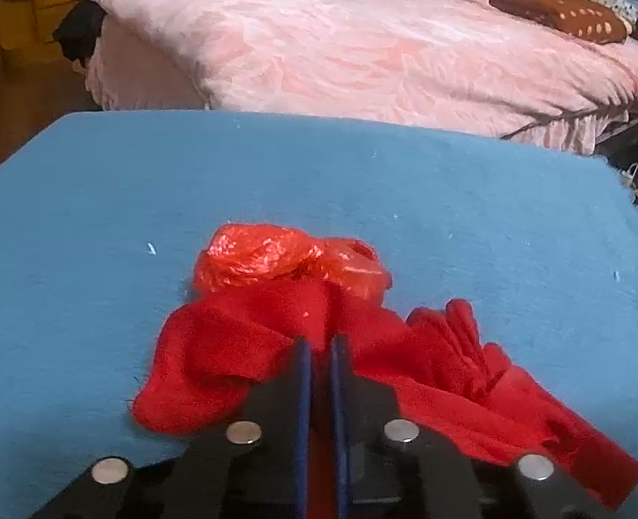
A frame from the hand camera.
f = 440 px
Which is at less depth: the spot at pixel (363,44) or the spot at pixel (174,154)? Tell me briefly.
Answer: Closer: the spot at pixel (174,154)
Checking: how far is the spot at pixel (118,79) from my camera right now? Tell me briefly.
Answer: Approximately 1.061 meters.
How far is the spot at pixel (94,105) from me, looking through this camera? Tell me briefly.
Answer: Estimated at 1.661 meters.
